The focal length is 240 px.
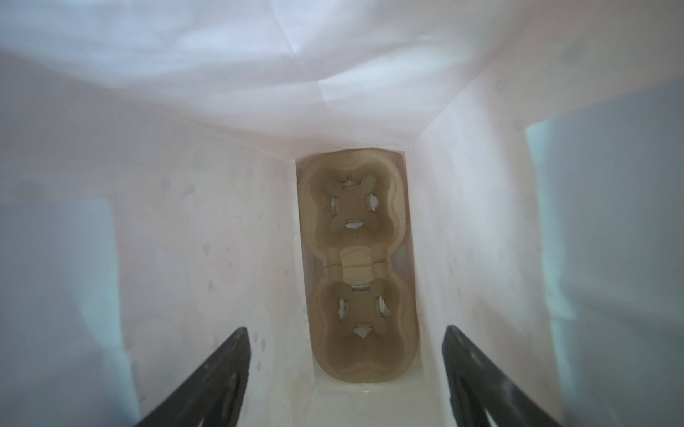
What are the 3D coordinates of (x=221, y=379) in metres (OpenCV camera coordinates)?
(-0.039, 0.051, 0.074)

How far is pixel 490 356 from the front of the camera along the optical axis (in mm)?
114

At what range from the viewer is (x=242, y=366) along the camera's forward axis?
8.9 cm

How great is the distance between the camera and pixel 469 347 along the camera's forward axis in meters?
0.079

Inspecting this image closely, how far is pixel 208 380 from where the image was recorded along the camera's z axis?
0.068 m

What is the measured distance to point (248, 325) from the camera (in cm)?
14.0

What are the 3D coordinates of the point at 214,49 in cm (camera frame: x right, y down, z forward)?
(-3.5, -3.8, 6.3)

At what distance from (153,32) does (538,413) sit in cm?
12.4

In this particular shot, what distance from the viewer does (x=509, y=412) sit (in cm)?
5.9

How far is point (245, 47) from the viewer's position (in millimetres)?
63

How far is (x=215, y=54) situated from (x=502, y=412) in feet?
0.379

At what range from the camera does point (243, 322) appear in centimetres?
13.7

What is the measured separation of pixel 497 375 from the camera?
0.223ft

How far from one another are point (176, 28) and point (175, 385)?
0.113 metres

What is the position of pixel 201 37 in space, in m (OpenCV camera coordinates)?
(-0.035, -0.038, 0.059)

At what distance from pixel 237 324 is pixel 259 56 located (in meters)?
0.125

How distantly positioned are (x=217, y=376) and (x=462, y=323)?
0.415 feet
